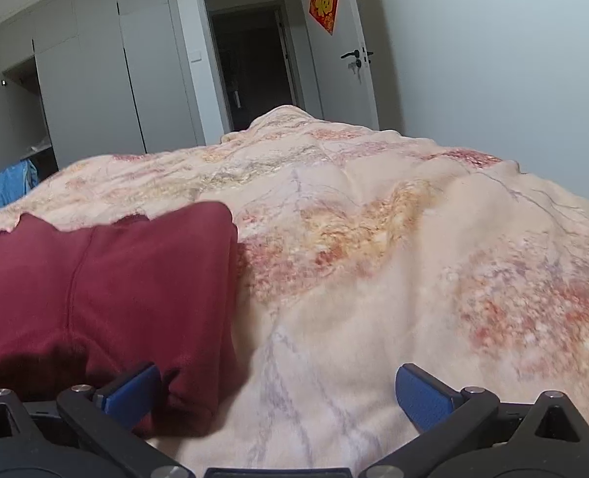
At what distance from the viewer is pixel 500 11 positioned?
1.215m

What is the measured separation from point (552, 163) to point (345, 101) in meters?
1.548

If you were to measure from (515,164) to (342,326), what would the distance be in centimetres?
32.5

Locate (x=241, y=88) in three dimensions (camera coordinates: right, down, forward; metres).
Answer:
(-0.616, -1.837, 4.151)

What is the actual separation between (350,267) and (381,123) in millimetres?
2672

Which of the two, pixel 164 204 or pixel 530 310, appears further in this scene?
pixel 164 204

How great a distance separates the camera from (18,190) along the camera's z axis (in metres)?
2.180

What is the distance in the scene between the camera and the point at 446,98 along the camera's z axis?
191.2 centimetres

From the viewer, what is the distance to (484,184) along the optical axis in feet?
0.928

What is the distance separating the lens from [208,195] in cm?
48.5

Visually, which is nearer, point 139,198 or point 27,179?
point 139,198

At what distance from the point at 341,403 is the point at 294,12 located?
176.38 inches

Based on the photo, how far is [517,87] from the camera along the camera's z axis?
1.322 meters

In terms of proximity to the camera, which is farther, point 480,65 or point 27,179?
point 27,179

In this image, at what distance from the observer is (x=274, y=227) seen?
29.9 centimetres

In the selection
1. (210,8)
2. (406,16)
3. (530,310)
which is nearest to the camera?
(530,310)

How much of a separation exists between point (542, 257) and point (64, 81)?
3.350 m

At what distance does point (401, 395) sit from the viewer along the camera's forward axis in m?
0.120

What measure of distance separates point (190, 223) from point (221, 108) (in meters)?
2.827

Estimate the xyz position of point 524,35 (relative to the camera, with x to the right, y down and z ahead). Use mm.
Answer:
(967, -889, 1145)

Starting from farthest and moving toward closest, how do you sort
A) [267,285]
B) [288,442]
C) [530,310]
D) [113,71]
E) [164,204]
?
[113,71] → [164,204] → [267,285] → [530,310] → [288,442]

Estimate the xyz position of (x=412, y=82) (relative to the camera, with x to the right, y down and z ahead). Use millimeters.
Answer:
(788, -1061, 2210)

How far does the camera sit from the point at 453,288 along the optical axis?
0.172 meters
